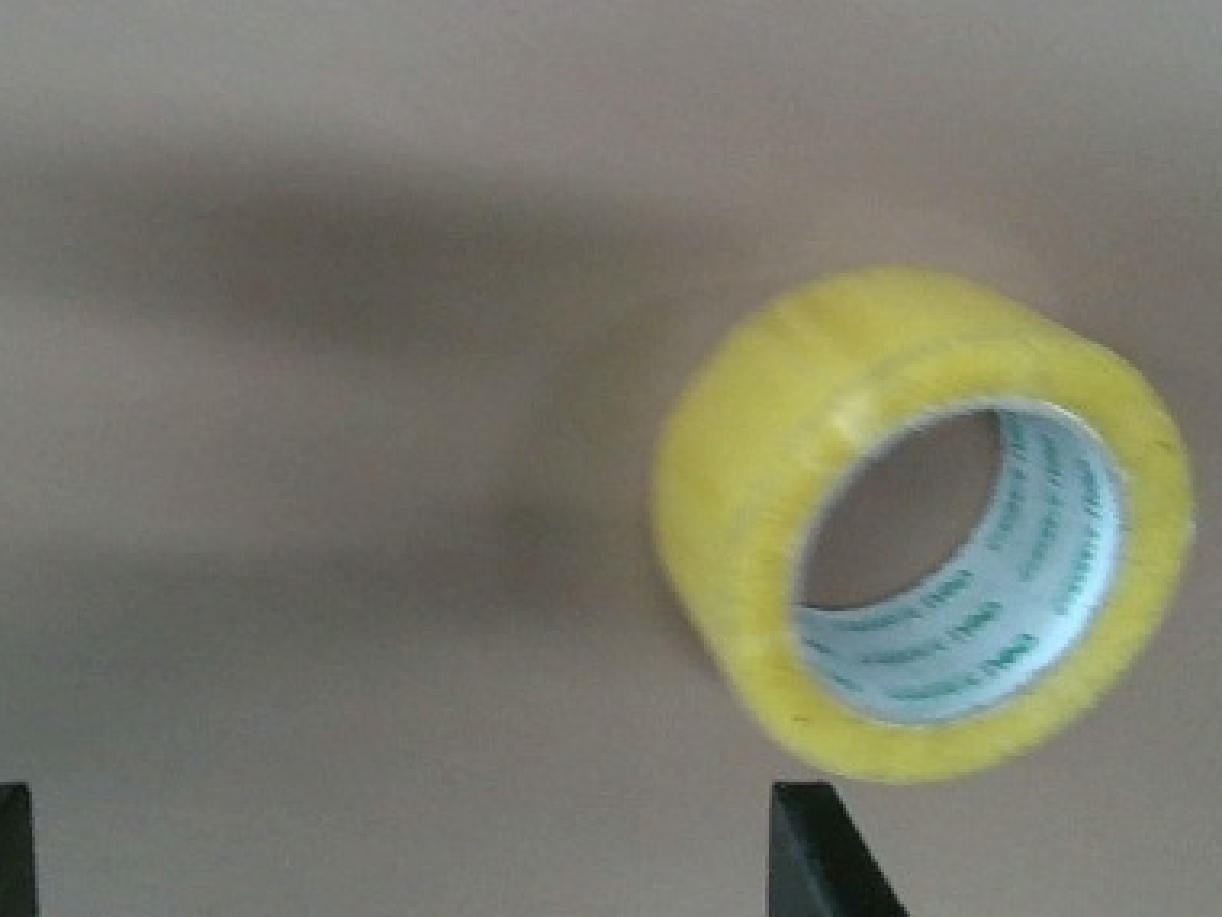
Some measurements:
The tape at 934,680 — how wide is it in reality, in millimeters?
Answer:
127 millimeters
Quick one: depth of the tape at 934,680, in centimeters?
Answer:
30.0 centimeters
